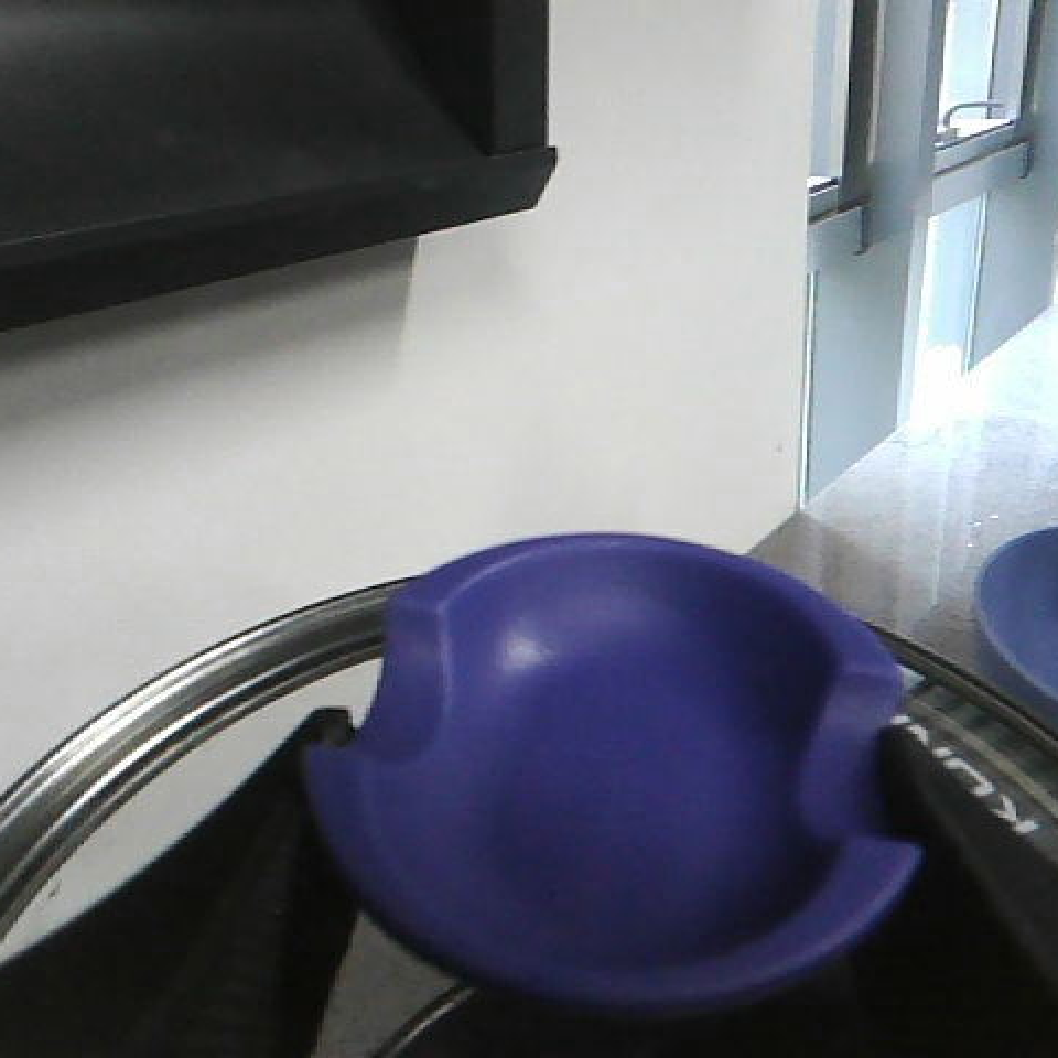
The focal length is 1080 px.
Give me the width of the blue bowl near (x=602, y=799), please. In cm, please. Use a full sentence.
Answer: The true width of the blue bowl near (x=602, y=799) is 5.4 centimetres.
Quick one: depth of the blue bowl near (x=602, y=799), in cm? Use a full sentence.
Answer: The camera is separated from the blue bowl near (x=602, y=799) by 10.9 centimetres.
